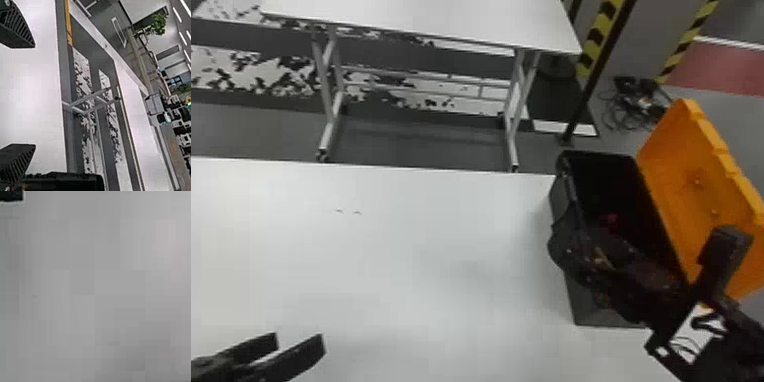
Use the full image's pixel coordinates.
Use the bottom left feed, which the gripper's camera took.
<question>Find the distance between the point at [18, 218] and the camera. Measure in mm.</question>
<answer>It's 291 mm away.</answer>
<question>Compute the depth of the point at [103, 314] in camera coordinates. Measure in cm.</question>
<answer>About 40.9 cm.</answer>
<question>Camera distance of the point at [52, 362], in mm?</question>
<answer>I'd say 434 mm.</answer>
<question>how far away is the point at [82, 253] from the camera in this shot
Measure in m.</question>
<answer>It's about 0.336 m away.</answer>
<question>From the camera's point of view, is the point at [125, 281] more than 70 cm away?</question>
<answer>No</answer>
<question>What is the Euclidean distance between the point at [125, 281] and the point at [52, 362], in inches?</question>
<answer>Somewhere around 5.5 in.</answer>
